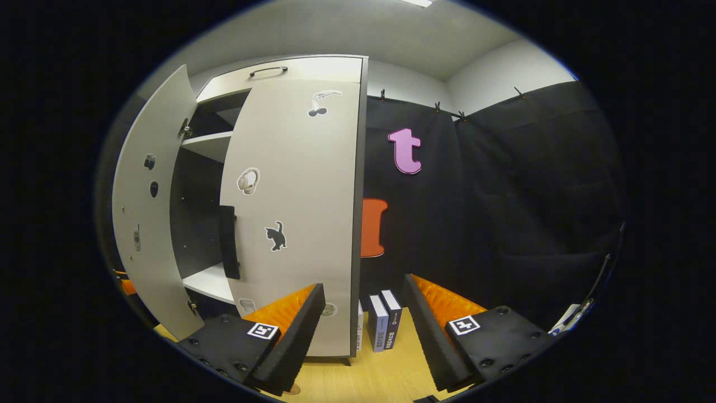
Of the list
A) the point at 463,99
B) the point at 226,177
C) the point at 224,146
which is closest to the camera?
the point at 226,177

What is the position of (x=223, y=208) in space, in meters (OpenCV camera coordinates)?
(-0.213, 0.004, 0.222)

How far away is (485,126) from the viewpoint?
72.3 centimetres

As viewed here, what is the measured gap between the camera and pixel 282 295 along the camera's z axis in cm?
27.9

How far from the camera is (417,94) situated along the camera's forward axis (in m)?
1.232

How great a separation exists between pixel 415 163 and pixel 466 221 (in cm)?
45.2

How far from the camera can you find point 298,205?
29.1cm

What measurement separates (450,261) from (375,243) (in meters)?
0.438

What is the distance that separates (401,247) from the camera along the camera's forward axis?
795 millimetres

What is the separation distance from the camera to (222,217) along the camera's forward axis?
0.221 metres

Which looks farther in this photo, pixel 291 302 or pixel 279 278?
pixel 279 278

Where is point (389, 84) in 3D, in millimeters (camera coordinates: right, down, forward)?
(270, -1209, 1212)

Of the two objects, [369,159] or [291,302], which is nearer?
[291,302]

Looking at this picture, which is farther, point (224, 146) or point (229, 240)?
point (224, 146)

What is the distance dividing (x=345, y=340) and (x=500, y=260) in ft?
2.604

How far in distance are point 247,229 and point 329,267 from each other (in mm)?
167

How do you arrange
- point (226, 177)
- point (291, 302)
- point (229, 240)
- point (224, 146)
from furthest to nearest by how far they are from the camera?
point (224, 146) > point (226, 177) > point (229, 240) > point (291, 302)

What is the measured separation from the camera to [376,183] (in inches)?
31.72

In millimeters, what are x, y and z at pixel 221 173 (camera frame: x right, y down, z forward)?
(-525, -142, 521)

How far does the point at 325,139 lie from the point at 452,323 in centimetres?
33.4

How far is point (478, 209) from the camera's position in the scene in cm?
78.3

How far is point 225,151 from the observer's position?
39.8 centimetres

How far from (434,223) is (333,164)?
69.2 centimetres
